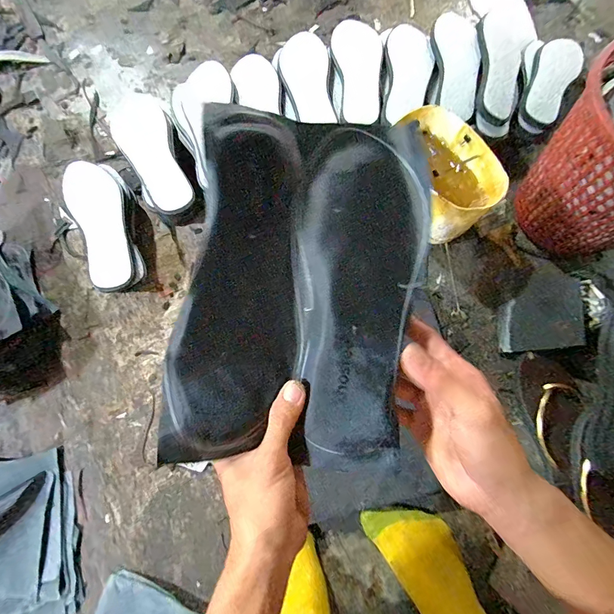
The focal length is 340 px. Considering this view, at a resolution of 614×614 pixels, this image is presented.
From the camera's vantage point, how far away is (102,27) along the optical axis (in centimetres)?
74.6

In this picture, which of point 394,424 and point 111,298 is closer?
point 394,424

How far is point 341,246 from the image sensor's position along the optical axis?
0.915ft

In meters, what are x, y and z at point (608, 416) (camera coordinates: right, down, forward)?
(0.425, 0.155, 0.498)

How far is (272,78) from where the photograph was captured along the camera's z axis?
62.8cm

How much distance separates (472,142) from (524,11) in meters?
0.508

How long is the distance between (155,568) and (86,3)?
1.154 m

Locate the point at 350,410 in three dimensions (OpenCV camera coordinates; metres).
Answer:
(0.034, 0.081, 0.270)

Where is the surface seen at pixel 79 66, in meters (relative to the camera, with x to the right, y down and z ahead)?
(-0.498, -0.527, 0.718)

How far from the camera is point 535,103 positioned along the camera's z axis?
2.063ft

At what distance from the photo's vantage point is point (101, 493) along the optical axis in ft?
1.692

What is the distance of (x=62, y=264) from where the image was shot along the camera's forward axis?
60.3cm

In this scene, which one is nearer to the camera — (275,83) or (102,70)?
(275,83)

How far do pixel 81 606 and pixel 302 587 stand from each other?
346mm

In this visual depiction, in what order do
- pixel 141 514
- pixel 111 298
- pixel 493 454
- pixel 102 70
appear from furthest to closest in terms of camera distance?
pixel 102 70, pixel 111 298, pixel 141 514, pixel 493 454

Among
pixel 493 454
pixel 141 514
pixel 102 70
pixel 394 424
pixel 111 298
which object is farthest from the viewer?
pixel 102 70

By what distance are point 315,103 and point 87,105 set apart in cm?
48.6

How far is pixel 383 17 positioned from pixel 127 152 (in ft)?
2.143

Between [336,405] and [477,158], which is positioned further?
[477,158]

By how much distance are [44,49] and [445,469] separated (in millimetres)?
1073

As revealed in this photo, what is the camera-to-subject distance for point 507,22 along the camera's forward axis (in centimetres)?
72.2

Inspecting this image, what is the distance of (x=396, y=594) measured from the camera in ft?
1.586

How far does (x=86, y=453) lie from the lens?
20.91 inches
